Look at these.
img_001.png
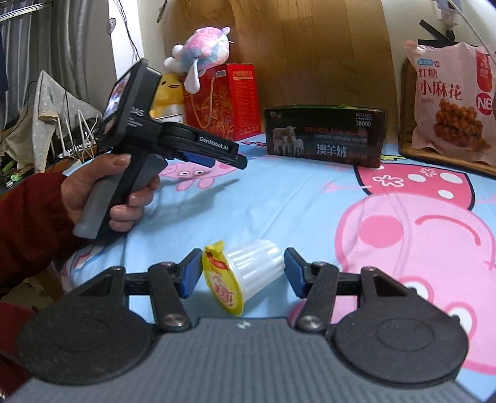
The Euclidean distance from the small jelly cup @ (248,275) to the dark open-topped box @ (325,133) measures 28.4 cm.
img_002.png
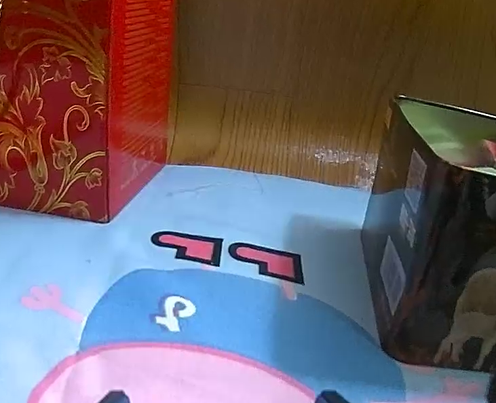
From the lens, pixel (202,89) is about 37.8 cm away.
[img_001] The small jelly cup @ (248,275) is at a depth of 11.3 cm.
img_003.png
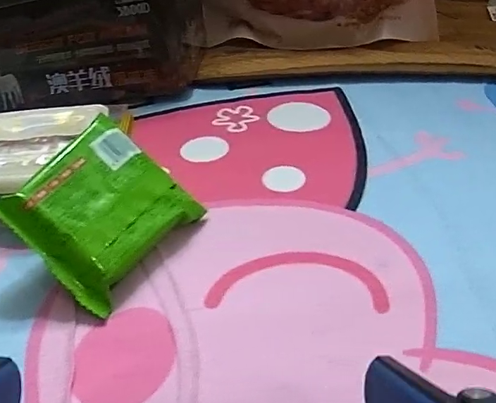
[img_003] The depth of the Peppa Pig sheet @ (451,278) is 22.2 cm.
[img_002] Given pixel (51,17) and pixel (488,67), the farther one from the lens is pixel (488,67).
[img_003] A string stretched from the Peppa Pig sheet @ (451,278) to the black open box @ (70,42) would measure 28.6 cm.
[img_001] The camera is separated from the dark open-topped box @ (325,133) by 32.7 cm.
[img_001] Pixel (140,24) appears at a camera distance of 71.8 cm.
